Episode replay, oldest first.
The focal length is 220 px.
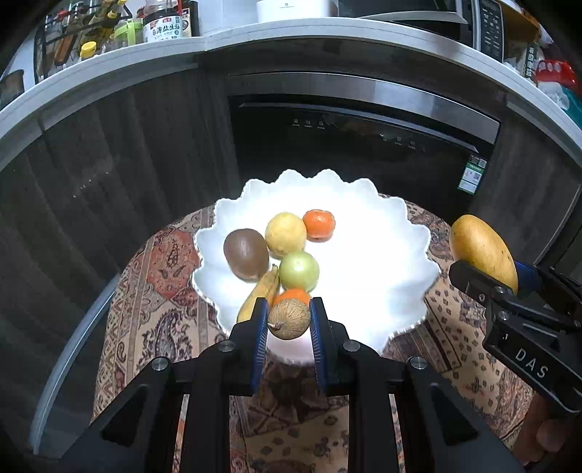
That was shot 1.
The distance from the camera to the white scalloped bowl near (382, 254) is 29.0 centimetres.
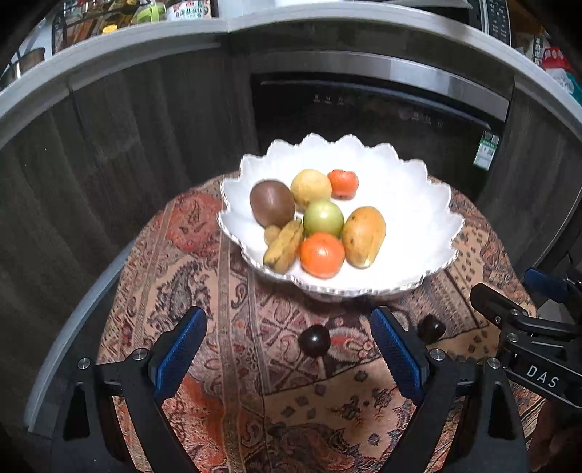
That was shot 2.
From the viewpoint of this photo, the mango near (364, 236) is 22.4 centimetres away.
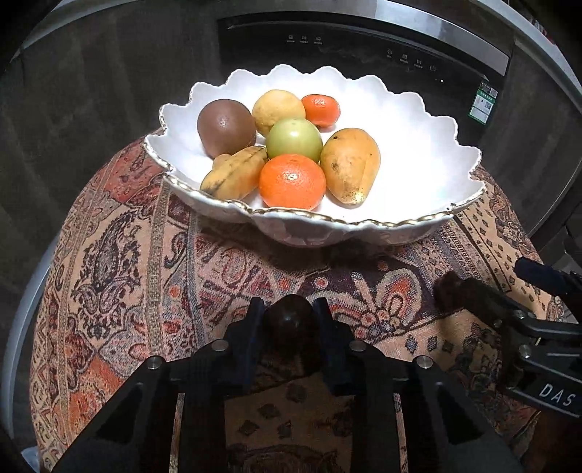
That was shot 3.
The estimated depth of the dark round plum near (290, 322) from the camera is 10.4 centimetres.
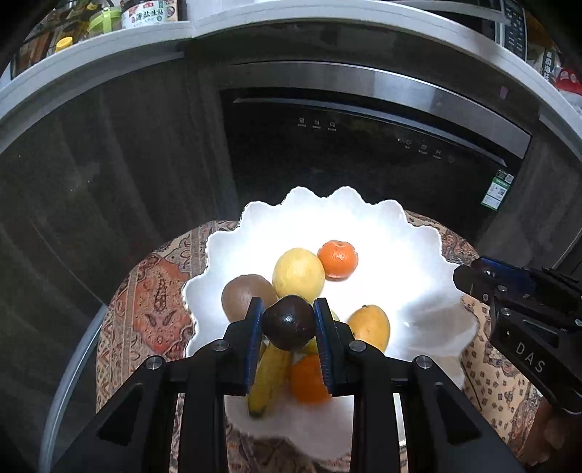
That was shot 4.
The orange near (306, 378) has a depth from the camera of 16.0 centimetres.
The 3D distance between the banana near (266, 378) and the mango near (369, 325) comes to 10.1 centimetres.
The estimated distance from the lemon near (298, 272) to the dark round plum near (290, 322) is 10.8 centimetres.
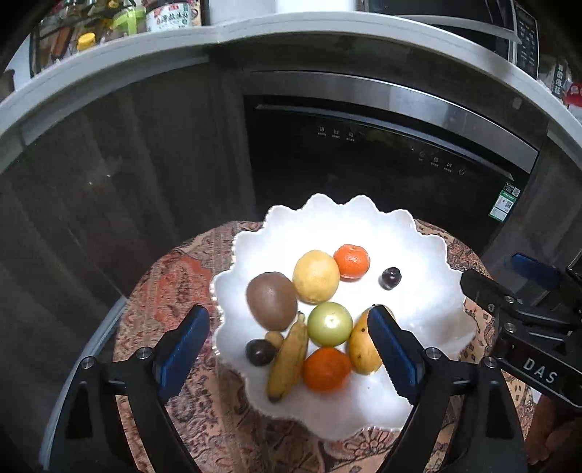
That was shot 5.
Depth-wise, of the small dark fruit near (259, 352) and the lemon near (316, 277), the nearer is the small dark fruit.
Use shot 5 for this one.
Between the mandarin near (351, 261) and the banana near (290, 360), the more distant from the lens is the mandarin.
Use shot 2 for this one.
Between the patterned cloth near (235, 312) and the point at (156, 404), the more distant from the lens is the patterned cloth near (235, 312).
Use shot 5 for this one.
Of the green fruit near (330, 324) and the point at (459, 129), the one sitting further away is the point at (459, 129).
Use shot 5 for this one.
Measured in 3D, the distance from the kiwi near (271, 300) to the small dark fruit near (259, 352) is 5.2 centimetres.
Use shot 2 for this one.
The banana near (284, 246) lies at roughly 21.0 centimetres from the camera.
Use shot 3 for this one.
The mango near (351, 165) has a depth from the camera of 14.9 centimetres.
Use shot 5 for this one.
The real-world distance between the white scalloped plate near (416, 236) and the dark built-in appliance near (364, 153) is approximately 19.6 centimetres.
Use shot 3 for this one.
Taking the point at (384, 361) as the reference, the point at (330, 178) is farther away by 8.8 centimetres.
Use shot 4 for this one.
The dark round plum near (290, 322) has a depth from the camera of 10.4 centimetres.
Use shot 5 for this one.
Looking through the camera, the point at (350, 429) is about 13.0 centimetres away.
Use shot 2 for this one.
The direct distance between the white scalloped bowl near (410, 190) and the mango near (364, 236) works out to 13.5 centimetres.
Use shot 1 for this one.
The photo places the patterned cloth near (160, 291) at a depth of 27.5 centimetres.
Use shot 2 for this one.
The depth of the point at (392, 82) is 31.6 centimetres.
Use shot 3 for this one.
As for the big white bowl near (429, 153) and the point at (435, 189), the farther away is the big white bowl near (429, 153).
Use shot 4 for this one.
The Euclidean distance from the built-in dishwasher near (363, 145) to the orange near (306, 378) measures 35.8 centimetres.
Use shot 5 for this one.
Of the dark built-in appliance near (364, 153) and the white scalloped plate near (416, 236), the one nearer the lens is the white scalloped plate.
